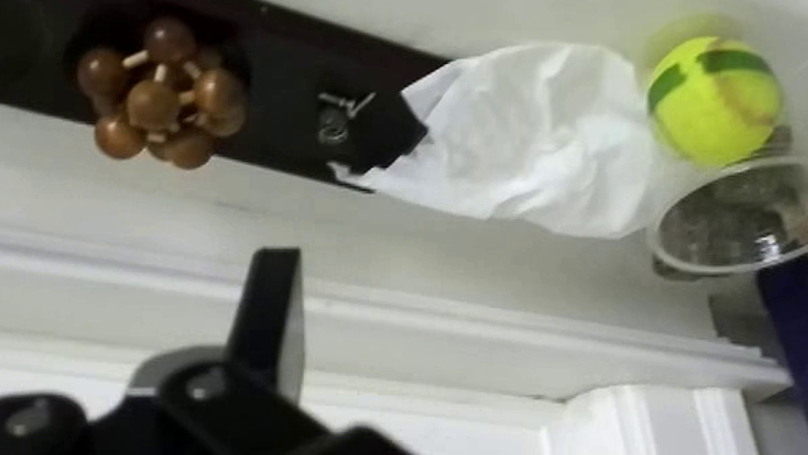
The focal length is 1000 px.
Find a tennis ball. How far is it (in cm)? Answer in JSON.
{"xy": [713, 96], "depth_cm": 47.7}
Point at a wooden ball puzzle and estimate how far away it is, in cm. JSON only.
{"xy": [161, 96], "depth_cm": 44.6}
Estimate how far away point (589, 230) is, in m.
0.580
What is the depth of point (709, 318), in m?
0.756
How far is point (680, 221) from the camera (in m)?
0.551
